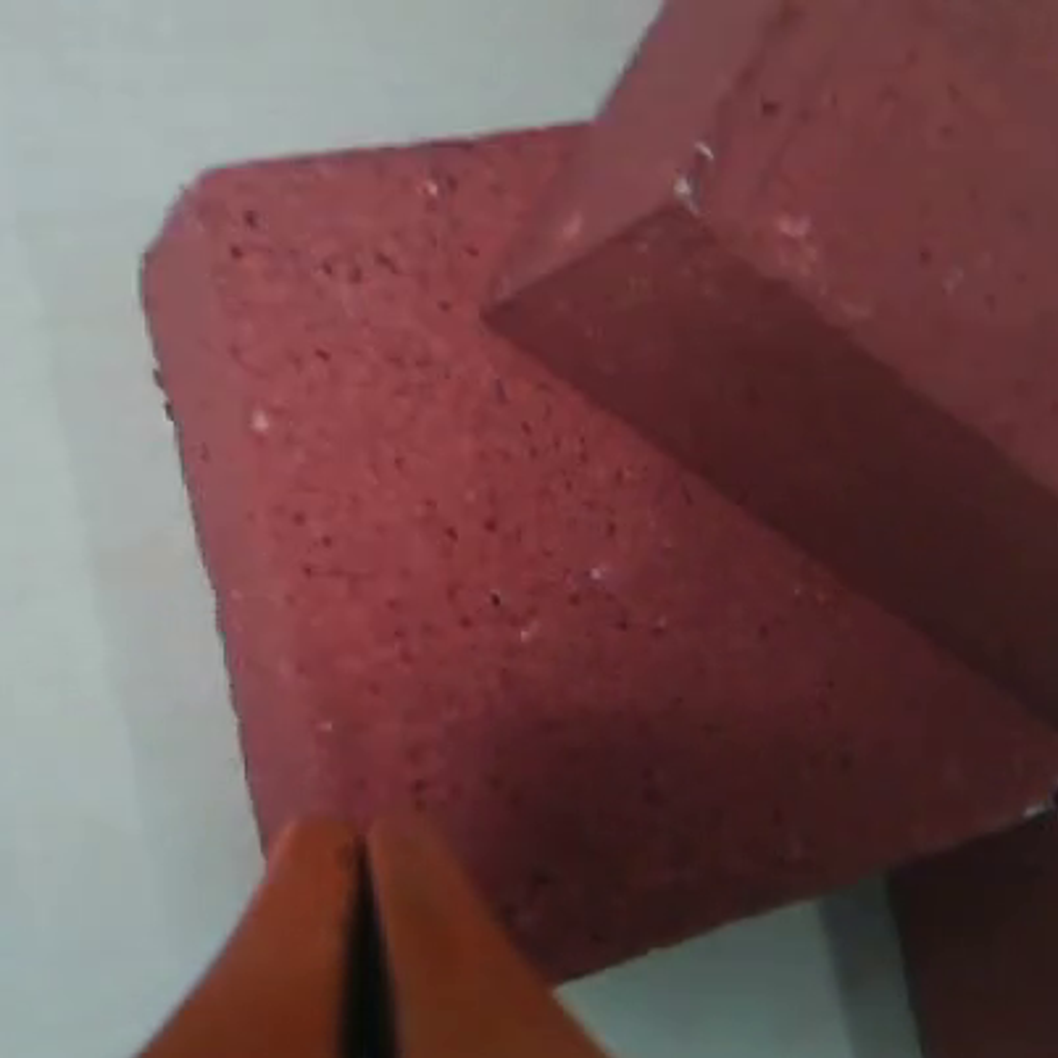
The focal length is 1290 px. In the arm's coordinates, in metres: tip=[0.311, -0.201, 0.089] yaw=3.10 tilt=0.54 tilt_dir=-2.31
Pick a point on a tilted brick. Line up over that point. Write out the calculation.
Tilted brick: at (932, 346)
Where the gripper would land: (148, 796)
Gap right in the picture ≈ 0.070 m
Gap up in the picture ≈ 0.059 m
Picture right, in the arm's axes = (cos(yaw), sin(yaw)) = (cos(3.10), sin(3.10)) = (-0.999, 0.042)
Picture up, in the arm's axes = (-sin(yaw), cos(yaw)) = (-0.042, -0.999)
Move = gap right × picture right + gap up × picture up = 0.070 × (-0.999, 0.042) + 0.059 × (-0.042, -0.999) = (-0.072, -0.056) m
New position = tip + move = (0.311, -0.201) + (-0.072, -0.056) = (0.239, -0.257) m
Distance to move = √((-0.072)² + (-0.056)²) = 0.091 m
Already lined up (within 0.02 m)? 0.091 ≥ 0.02, so no
